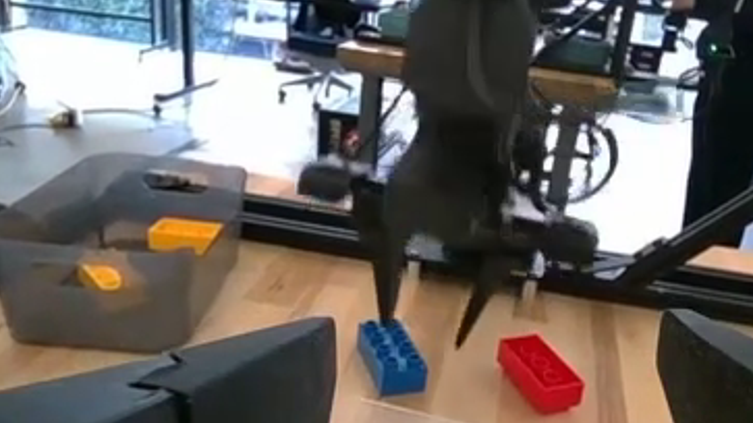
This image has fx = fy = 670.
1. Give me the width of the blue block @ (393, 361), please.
34 mm
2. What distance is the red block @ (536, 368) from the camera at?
473 mm
